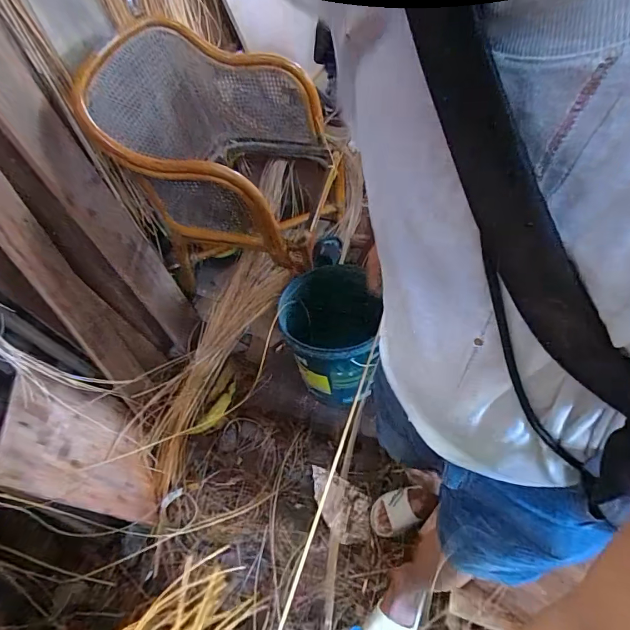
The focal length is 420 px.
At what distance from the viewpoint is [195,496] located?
121.8 centimetres

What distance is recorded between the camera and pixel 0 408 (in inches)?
41.45

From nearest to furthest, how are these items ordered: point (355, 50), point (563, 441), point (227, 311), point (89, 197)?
point (355, 50), point (563, 441), point (89, 197), point (227, 311)

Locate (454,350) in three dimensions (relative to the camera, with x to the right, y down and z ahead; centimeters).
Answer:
(10.0, 2.6, 29.9)

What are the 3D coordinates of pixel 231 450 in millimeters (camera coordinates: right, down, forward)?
(-260, 423, 1308)

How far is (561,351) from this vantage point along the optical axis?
0.752ft

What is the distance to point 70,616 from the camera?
3.307 ft

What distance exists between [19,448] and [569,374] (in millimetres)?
1065

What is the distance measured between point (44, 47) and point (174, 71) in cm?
35.6

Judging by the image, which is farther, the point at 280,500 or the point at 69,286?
the point at 280,500

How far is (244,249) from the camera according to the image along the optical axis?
1.523 meters

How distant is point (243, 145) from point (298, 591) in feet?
4.529

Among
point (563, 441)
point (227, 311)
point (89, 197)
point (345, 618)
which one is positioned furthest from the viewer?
point (227, 311)

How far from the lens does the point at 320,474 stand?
4.081 ft

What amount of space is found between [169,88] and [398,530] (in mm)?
1437

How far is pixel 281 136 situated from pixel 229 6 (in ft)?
1.546

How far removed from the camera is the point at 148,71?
3.901 ft

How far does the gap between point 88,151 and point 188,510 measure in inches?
40.41

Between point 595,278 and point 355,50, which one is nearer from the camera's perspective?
point 595,278

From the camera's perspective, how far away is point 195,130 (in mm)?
1358

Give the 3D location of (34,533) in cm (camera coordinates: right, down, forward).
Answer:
(-79.1, 61.4, 117.9)

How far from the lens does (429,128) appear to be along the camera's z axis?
212 mm
